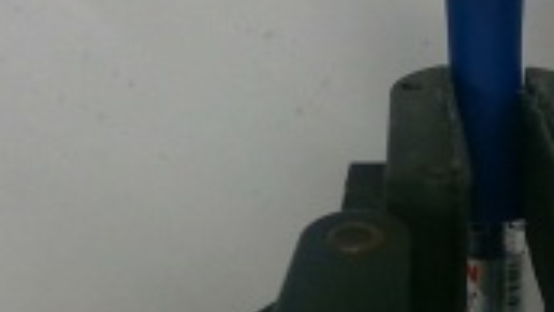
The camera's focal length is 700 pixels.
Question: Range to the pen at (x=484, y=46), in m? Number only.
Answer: 0.081

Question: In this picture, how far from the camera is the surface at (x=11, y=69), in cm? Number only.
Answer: 16.0

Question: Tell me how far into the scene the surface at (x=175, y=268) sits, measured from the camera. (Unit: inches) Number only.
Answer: 5.8

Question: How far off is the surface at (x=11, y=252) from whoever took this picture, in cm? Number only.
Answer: 15.6

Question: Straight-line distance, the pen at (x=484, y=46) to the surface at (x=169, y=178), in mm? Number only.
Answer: 83

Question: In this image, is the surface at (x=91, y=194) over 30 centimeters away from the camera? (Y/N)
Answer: N

